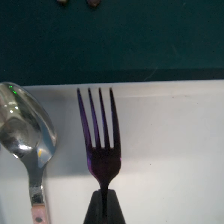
* **3D distance between the purple fork located at x=104, y=160 and the point at x=10, y=117:** 6.7 cm
* **3D distance between the spoon located at x=20, y=120 and the point at x=69, y=160:** 5.3 cm
* **3D distance between the point at x=136, y=148 and the point at x=199, y=16:** 11.0 cm
* **3D distance between the point at x=9, y=107 and the point at x=102, y=149:** 6.6 cm
* **nearest pick (the point at x=136, y=148, the spoon located at x=20, y=120):** The spoon located at x=20, y=120
* **the purple fork located at x=104, y=160 depth estimate:** 8.6 cm
